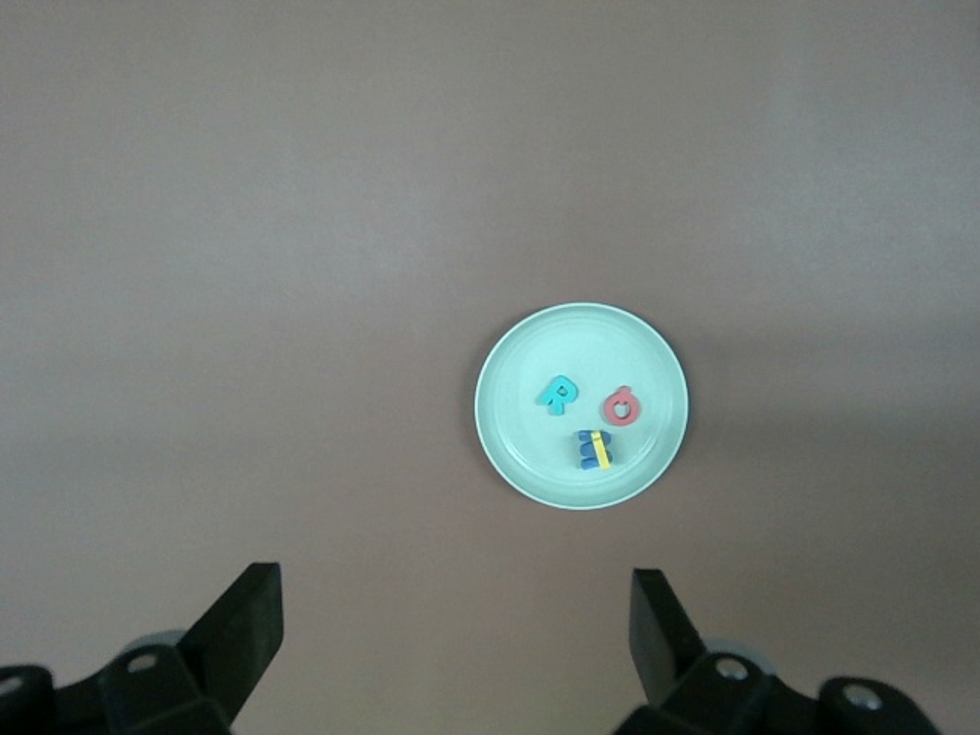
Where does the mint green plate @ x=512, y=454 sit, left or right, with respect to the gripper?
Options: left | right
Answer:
right
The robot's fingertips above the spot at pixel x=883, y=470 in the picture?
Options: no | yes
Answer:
no
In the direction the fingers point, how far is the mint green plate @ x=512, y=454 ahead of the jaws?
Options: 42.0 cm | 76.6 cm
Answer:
42.0 cm
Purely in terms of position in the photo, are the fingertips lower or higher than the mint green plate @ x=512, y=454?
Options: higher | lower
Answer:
lower
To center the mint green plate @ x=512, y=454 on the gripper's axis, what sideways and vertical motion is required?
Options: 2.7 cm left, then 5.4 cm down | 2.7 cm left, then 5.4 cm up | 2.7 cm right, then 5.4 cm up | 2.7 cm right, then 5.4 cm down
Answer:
2.7 cm right, then 5.4 cm down
